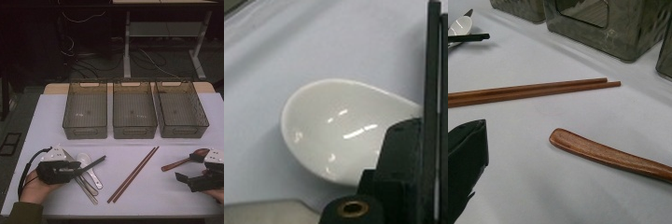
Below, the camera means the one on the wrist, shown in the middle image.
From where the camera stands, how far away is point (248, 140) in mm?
159

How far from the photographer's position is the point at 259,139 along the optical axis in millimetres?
159

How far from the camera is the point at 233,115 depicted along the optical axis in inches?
6.56

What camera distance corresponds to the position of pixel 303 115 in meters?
0.138

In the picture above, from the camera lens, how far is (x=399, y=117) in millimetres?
146

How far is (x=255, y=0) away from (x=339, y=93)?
0.286 ft

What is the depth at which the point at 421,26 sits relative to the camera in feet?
0.616

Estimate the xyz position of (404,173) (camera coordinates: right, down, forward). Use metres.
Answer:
(0.014, 0.012, 0.073)

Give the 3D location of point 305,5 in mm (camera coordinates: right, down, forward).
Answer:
(-14, -54, 201)

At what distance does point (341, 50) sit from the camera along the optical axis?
18.2 cm

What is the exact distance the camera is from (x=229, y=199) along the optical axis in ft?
0.477

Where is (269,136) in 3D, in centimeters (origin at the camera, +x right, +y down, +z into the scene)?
(-2.5, 1.0, 15.9)

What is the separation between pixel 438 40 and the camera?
0.552 ft
